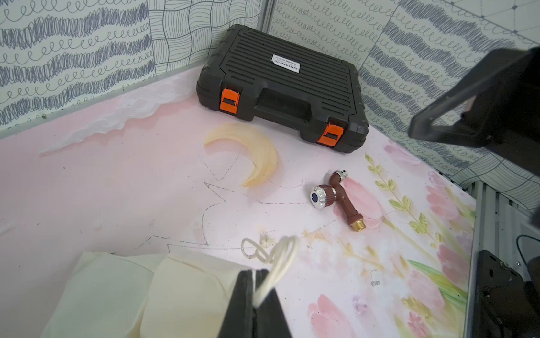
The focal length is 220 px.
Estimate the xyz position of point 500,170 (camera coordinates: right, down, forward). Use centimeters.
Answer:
(54.9, 0.1, 56.7)

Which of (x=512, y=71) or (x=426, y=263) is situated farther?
(x=426, y=263)

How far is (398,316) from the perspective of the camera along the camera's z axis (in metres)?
0.351

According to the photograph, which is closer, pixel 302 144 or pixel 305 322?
pixel 305 322

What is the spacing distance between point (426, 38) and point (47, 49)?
748mm

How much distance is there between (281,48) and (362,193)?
1.265 ft

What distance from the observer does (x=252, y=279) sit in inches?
3.52

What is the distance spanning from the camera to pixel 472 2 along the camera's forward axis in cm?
44.5

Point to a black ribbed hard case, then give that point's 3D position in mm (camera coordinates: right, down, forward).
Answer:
(283, 84), at (28, -173, 473)

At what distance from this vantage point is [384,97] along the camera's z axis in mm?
630

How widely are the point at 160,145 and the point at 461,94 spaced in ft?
1.339

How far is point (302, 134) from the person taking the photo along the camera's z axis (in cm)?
48.9

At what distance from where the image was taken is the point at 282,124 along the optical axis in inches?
18.40

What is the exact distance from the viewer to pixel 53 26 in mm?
309

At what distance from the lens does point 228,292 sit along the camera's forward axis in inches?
11.44

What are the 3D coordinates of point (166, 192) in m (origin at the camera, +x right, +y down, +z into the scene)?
(-0.171, 0.036, 0.348)

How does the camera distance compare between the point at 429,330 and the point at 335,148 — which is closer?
the point at 429,330

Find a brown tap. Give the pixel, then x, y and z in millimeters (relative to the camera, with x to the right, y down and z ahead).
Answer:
[340,199], at (129, 51, 418)

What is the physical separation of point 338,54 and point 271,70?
10.68 inches
